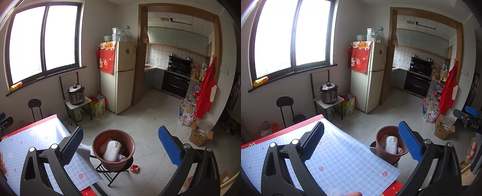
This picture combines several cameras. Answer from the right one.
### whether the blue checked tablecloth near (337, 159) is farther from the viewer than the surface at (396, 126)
No.

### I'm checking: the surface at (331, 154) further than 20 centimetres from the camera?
Yes.

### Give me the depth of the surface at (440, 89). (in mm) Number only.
1830

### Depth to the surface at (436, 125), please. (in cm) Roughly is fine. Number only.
150

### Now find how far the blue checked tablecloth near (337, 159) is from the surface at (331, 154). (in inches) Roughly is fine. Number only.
2

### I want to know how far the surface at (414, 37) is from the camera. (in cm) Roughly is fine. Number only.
241

